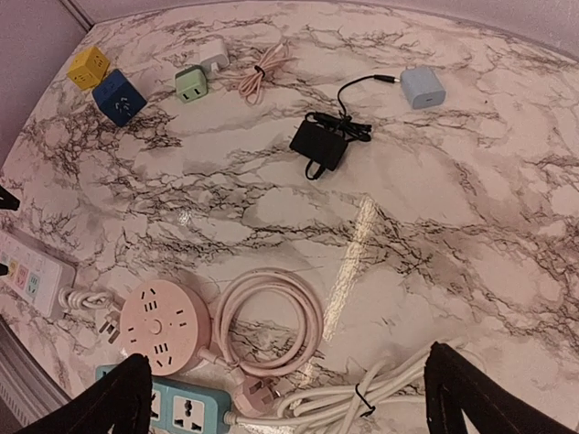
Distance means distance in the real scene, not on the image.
Straight-line distance, point x=397, y=61 to point x=103, y=421? Answer: About 44.2 cm.
How much more distant than point x=103, y=421 is point x=397, y=61? Answer: It's 30.8 cm farther away.
which of point x=327, y=174 and point x=219, y=37 does the camera see from farther away Answer: Looks like point x=219, y=37.
How long would a straight line from point x=29, y=225 to point x=219, y=37 be? Answer: ~46.9 cm
How far off is point x=194, y=329 from point x=327, y=174? Answer: They're about 20.7 cm apart.
